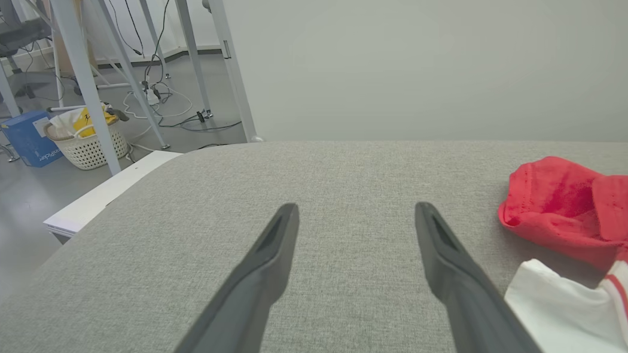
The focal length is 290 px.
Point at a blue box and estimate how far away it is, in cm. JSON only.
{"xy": [38, 151], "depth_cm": 116.8}
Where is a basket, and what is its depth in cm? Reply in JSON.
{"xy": [81, 148], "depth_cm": 108.7}
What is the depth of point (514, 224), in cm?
21.6
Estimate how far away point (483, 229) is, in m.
0.237
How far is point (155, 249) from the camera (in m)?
0.254
